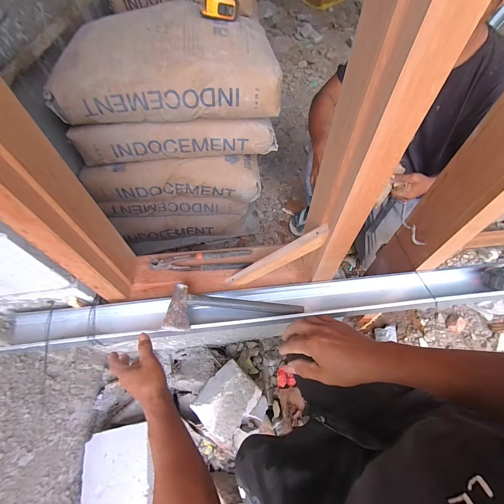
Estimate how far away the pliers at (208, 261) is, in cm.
60.9
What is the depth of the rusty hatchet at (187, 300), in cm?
56.0
